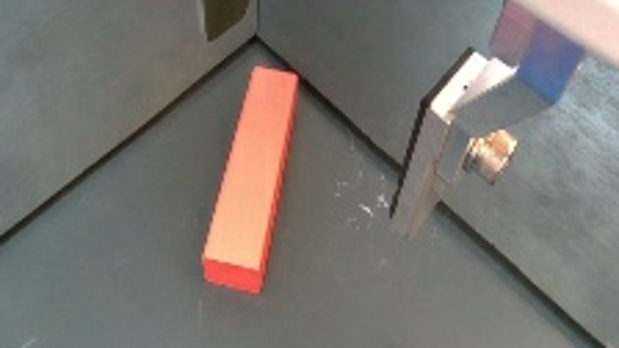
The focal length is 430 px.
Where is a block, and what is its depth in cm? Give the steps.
Location: (236, 249)
Edge pixels: (224, 173), (281, 184)
Apparent span = √((281 - 224)² + (184 - 173)²) = 58 px
True span ≈ 4.3 cm
Depth = focal length × true span / apparent span = 430 × 4.3 / 58 = 31.9 cm
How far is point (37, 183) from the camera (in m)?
0.33
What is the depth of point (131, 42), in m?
0.36
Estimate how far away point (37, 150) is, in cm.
32.8
